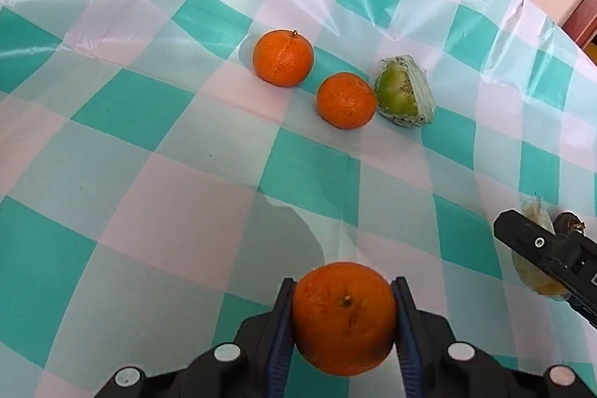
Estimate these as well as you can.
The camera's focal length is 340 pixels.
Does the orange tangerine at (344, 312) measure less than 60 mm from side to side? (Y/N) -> Y
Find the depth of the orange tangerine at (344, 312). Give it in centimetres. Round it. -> 10 cm
